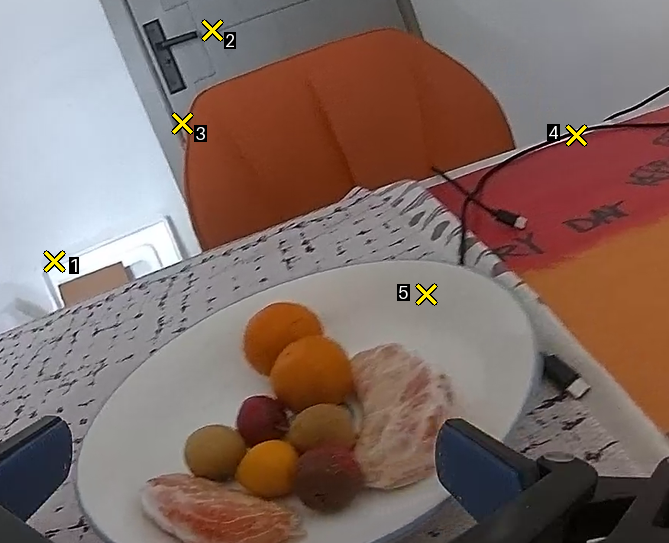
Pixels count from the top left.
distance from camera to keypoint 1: 170.0 centimetres
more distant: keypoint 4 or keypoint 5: keypoint 4
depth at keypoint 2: 155.6 centimetres
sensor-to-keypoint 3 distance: 163.0 centimetres
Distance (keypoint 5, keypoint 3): 150.9 centimetres
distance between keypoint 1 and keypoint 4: 164.0 centimetres
